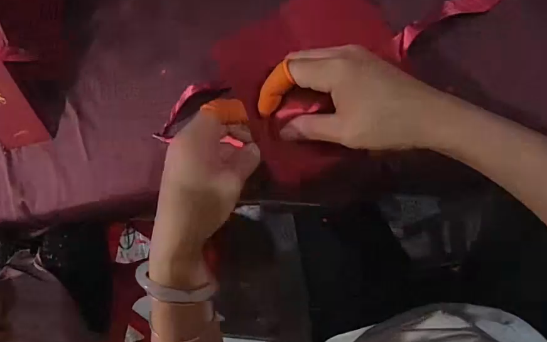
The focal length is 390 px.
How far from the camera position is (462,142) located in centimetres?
24.2

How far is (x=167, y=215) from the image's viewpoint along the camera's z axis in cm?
25.5

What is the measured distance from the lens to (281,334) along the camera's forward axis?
1.21 m

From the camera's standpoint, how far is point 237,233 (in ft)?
3.88

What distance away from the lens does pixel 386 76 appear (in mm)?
245

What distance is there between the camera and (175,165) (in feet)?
0.85
